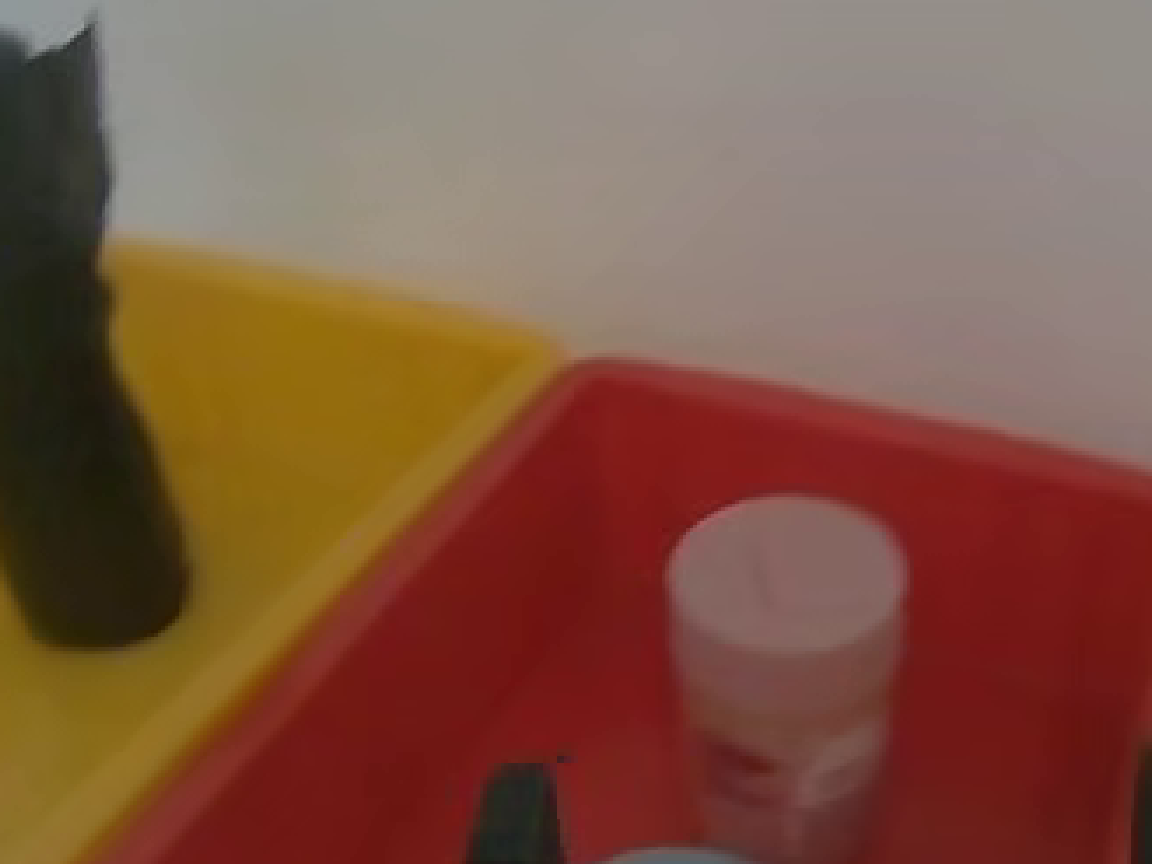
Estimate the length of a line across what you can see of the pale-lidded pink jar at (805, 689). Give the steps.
Actual size ~ 4.7 cm
Edges: (681, 689), (891, 689)
Size in pixels = 891 - 681 = 210 px
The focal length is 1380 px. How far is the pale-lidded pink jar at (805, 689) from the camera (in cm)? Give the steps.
Depth = focal length * actual size / size in pixels = 1380 * 4.7 / 210 = 30.9 cm
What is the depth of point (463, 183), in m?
0.460
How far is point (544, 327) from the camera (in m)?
0.477
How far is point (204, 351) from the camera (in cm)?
46.3
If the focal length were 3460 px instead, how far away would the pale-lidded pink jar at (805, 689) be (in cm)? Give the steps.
Depth = focal length * actual size / size in pixels = 3460 * 4.7 / 210 = 77.4 cm
